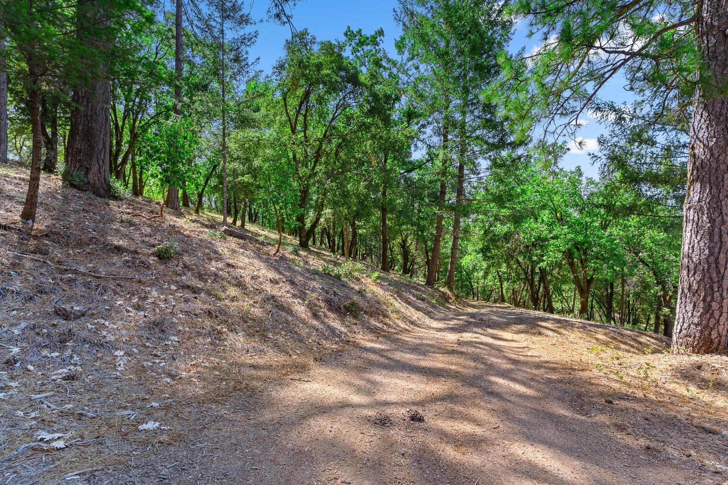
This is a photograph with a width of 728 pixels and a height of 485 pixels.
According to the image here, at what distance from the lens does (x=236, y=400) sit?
3.32 m

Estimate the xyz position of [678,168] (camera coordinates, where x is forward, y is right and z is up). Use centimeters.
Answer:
(841, 833, 196)

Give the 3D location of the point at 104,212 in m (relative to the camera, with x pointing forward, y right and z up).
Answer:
(6.88, -5.64, 0.65)

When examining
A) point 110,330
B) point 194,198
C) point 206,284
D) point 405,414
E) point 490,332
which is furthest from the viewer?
point 194,198

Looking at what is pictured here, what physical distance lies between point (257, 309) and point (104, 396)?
3.03 meters

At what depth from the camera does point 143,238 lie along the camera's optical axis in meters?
6.47

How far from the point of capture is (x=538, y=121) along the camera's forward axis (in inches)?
223

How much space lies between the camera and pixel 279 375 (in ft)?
13.8

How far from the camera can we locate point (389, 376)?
4.49 m

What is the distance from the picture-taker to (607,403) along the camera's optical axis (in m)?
3.57

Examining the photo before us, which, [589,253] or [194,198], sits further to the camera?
[194,198]

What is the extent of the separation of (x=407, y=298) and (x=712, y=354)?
7.93 metres

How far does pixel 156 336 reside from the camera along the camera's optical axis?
418cm

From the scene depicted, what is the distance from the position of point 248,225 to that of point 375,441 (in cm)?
2267

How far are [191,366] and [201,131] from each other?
9.53 metres

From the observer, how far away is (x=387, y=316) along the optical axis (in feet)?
28.9

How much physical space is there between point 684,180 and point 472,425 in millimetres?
9398

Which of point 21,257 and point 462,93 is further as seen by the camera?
point 462,93

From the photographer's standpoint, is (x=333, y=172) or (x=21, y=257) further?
(x=333, y=172)

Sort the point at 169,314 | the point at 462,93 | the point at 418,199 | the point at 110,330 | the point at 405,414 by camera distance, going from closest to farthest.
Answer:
1. the point at 405,414
2. the point at 110,330
3. the point at 169,314
4. the point at 462,93
5. the point at 418,199

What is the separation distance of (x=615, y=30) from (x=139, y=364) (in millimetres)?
7528

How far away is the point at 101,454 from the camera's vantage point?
2.22 meters

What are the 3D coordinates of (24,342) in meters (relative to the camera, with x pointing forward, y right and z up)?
(3.22, -3.45, -1.02)
